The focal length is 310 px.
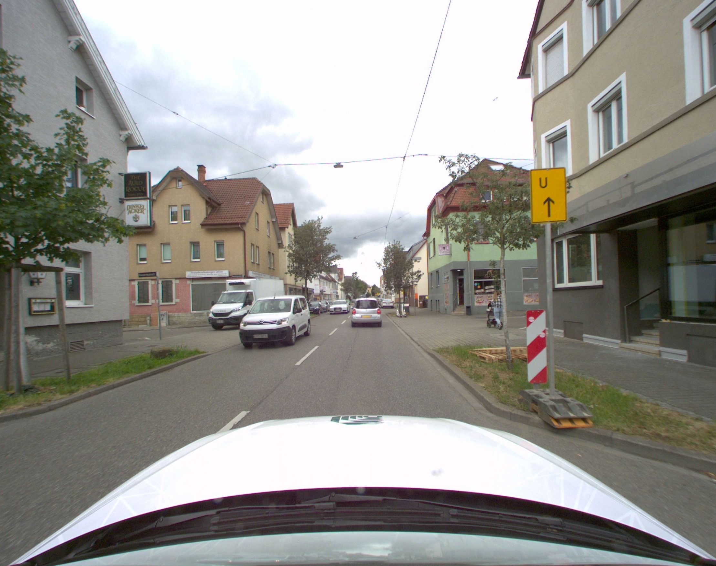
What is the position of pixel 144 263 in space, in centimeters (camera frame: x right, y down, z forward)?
(-1671, -148, 2424)

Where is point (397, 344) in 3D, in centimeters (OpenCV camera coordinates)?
(130, 205, 1055)

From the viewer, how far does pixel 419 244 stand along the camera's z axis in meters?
47.8

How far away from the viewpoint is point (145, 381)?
6308 mm

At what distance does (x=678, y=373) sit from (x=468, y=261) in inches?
728

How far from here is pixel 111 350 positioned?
1055cm

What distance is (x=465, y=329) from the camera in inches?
555

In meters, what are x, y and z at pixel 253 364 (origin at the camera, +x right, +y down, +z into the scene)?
(-2.65, 2.02, 7.73)

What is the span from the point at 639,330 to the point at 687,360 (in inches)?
65.8

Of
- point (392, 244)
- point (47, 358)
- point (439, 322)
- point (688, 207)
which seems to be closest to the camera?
point (688, 207)

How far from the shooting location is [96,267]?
427 inches

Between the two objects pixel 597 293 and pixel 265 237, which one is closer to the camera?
pixel 597 293

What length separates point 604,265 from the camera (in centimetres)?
837

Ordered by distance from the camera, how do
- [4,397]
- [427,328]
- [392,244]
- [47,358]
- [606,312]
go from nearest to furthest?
[4,397]
[606,312]
[47,358]
[427,328]
[392,244]

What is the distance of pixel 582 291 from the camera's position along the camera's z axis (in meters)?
9.24

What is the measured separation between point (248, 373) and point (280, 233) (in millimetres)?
27648

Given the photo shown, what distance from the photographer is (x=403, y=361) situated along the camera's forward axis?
25.3 feet

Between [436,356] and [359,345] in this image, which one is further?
[359,345]

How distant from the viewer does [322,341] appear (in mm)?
11313

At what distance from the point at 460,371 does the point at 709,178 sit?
4628 millimetres

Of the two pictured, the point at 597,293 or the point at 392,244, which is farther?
the point at 392,244

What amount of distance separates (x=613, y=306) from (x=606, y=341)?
3.23 ft

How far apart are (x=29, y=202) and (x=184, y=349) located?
17.6ft
